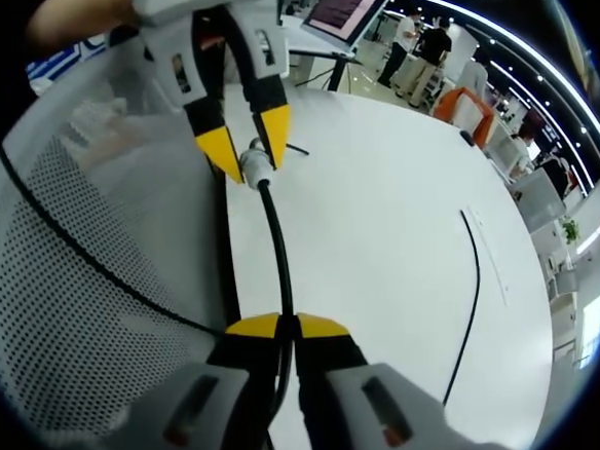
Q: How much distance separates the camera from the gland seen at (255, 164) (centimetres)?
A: Approx. 13.7 cm.
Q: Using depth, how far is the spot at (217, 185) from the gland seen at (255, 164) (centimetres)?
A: Approx. 21.8 cm.
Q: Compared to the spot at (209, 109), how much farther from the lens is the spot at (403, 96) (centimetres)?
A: Approx. 279.3 cm.
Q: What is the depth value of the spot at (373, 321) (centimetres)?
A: Approx. 25.2 cm.
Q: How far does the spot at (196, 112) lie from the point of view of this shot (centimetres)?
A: Approx. 10.7 cm.
